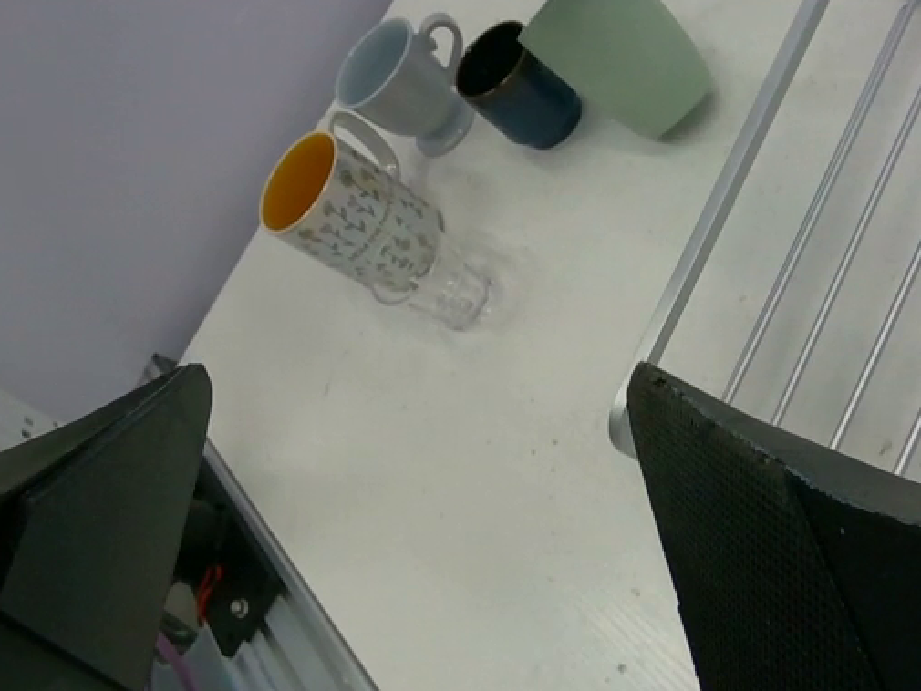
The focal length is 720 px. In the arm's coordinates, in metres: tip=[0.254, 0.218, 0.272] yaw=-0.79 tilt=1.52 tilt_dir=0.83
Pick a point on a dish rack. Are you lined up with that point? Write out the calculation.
Dish rack: pixel (870, 405)
Going straight down, the gripper lands at: (823, 582)
Gap right in the picture ≈ 0.042 m
Gap up in the picture ≈ 0.069 m
Picture right, in the arm's axes = (cos(yaw), sin(yaw)) = (cos(-0.79), sin(-0.79)) = (0.704, -0.710)
Picture up, in the arm's axes = (-sin(yaw), cos(yaw)) = (0.710, 0.704)
Move = gap right * picture right + gap up * picture up = 0.042 * (0.704, -0.710) + 0.069 * (0.710, 0.704) = (0.079, 0.019) m
New position = tip + move = (0.254, 0.218) + (0.079, 0.019) = (0.333, 0.237) m
Distance to move = sqrt(0.079^2 + 0.019^2) = 0.081 m
Lined up (within 0.02 m)? 0.081 >= 0.02, so no
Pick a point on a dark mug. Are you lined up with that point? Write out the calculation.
Dark mug: pixel (502, 77)
Going straight down, the gripper lands at: (823, 582)
Gap right in the picture ≈ -0.095 m
Gap up in the picture ≈ 0.353 m
Picture right, in the arm's axes = (cos(yaw), sin(yaw)) = (cos(-0.79), sin(-0.79)) = (0.704, -0.710)
Picture up, in the arm's axes = (-sin(yaw), cos(yaw)) = (0.710, 0.704)
Move = gap right * picture right + gap up * picture up = -0.095 * (0.704, -0.710) + 0.353 * (0.710, 0.704) = (0.184, 0.316) m
New position = tip + move = (0.254, 0.218) + (0.184, 0.316) = (0.438, 0.534) m
Distance to move = sqrt(0.184^2 + 0.316^2) = 0.366 m
Lined up (within 0.02 m)? 0.366 >= 0.02, so no
